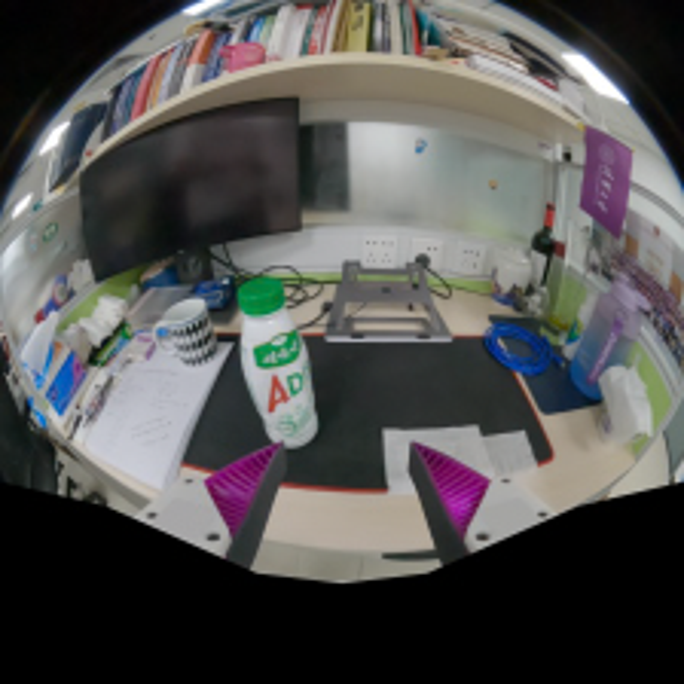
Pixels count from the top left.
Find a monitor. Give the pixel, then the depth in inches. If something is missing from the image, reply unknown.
[190, 190], 17 inches
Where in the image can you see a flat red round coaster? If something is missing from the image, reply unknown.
unknown
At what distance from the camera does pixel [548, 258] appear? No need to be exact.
19 inches
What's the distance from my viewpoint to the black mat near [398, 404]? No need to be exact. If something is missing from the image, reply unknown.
14 inches
